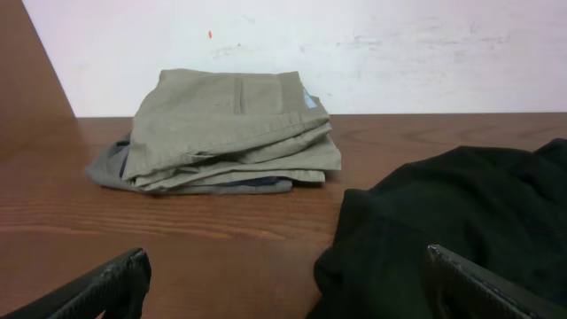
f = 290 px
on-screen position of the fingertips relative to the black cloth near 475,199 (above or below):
below
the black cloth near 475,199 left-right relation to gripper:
right
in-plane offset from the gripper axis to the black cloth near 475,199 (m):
right 0.193, then down 0.092
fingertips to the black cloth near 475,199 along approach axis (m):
0.173
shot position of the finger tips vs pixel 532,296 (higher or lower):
higher
